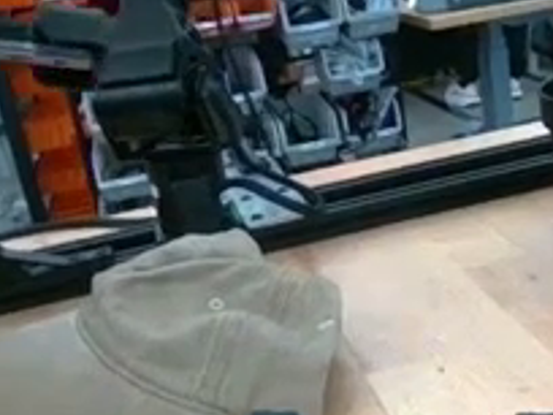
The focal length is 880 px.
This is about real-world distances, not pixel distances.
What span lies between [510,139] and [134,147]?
0.32m

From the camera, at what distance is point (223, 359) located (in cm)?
42.2

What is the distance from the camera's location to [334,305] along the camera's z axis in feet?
1.52

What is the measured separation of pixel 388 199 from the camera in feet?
2.15

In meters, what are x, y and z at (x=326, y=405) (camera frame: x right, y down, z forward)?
(0.025, 0.099, 0.431)

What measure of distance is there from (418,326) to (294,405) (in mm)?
113

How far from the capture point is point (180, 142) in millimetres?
618

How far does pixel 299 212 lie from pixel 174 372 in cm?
24.7

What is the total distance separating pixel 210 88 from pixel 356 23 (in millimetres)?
1481

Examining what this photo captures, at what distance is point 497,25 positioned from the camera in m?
2.23

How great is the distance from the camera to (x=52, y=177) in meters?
2.40

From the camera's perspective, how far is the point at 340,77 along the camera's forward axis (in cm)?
208.0

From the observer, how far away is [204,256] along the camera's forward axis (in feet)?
1.68

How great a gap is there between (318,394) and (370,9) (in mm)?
1759

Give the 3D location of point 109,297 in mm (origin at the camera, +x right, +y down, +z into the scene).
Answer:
(-85, 46, 453)

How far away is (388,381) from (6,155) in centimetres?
216.4

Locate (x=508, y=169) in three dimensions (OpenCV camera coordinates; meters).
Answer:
(0.177, -0.028, 0.664)

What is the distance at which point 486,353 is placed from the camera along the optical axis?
0.45m
